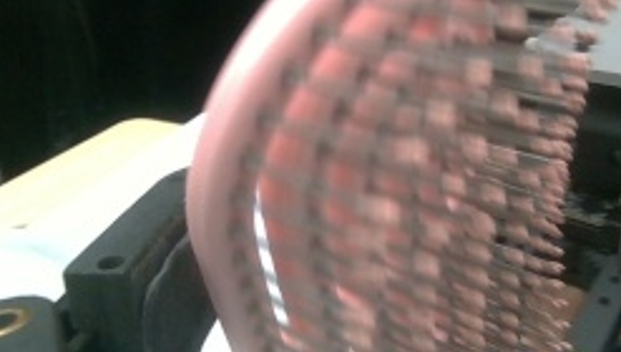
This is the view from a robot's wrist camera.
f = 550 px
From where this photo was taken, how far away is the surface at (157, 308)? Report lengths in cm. 7 cm
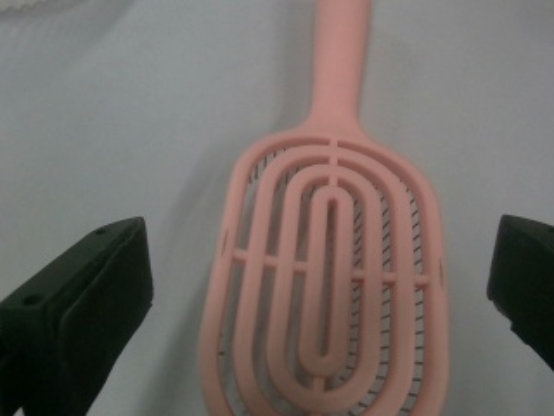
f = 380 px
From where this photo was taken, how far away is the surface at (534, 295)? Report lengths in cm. 8 cm
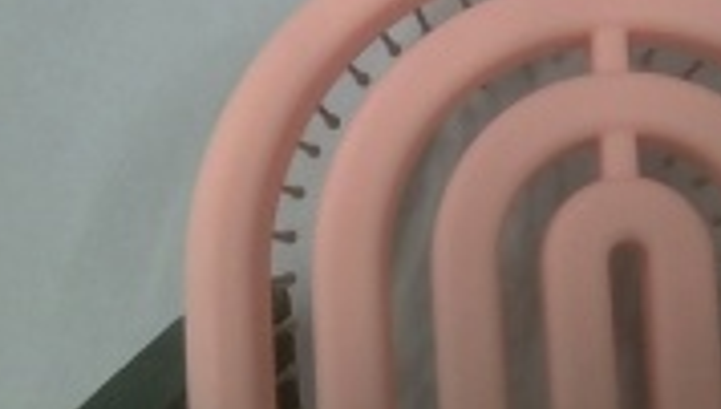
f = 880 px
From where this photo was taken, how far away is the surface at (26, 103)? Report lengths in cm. 12 cm
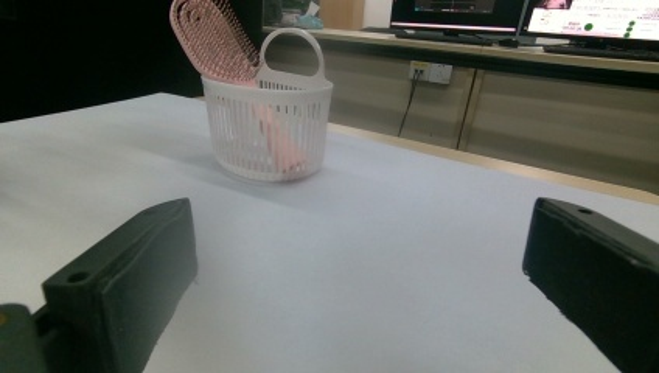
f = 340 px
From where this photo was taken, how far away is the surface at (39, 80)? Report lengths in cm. 76 cm
